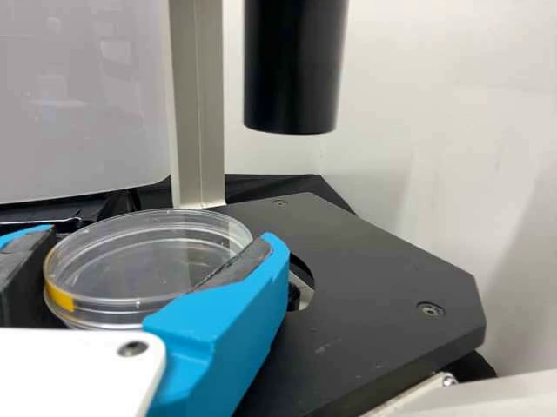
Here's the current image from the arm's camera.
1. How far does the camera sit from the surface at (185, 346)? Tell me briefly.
7.1 centimetres or so.
